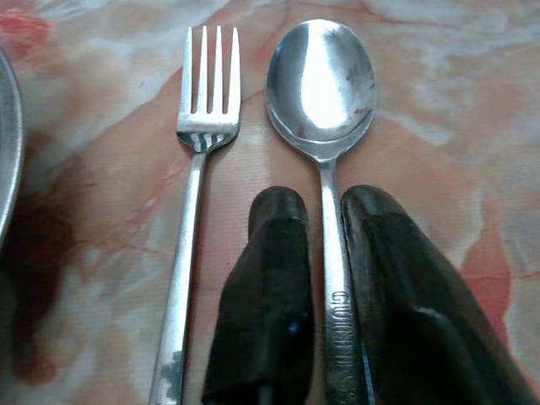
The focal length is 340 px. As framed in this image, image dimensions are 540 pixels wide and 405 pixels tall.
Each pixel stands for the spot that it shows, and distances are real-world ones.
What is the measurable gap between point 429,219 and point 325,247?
3.4 centimetres

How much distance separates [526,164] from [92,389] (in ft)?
0.492

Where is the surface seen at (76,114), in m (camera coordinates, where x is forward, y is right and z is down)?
(0.129, -0.073, -0.032)

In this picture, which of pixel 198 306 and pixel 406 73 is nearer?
pixel 198 306

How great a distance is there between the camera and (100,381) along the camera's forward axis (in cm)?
8.4

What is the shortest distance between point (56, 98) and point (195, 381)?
0.387ft

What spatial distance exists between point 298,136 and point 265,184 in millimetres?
29

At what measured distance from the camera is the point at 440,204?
4.28 inches

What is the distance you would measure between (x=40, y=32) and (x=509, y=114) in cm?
20.3

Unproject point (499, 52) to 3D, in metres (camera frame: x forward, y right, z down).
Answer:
(0.154, 0.103, -0.066)

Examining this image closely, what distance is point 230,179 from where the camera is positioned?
0.368 ft

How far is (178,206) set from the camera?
0.356ft

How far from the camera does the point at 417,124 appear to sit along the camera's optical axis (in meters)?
0.126

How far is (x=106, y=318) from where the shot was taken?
0.299 ft

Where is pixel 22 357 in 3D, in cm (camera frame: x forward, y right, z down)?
(8.7, -6.3, 4.0)

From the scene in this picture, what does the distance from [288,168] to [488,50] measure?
0.115 m

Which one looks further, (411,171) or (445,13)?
(445,13)

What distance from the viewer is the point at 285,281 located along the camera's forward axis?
2.46 inches

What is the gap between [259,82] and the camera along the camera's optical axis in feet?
0.440

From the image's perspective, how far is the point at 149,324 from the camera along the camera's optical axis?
0.295 feet

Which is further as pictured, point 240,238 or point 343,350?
point 240,238

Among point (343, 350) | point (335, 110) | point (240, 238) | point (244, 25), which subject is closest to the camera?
point (343, 350)

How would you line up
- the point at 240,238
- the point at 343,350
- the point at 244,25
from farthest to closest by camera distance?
the point at 244,25 > the point at 240,238 > the point at 343,350
